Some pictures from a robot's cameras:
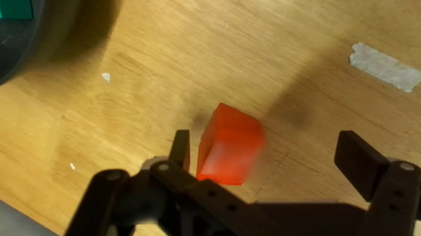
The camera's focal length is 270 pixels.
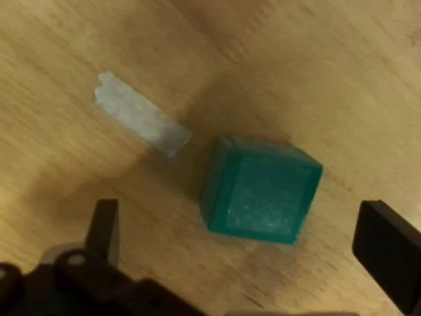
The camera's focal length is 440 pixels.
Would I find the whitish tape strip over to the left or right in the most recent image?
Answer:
left
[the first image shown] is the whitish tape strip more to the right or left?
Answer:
right
